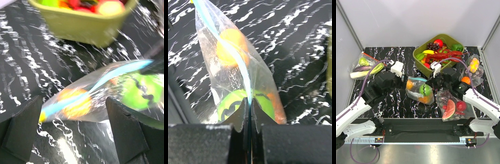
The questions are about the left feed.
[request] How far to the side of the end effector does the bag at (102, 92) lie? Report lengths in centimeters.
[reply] Just about 4.7 centimeters to the right.
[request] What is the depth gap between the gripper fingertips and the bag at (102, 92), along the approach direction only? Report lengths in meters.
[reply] 0.054 meters.
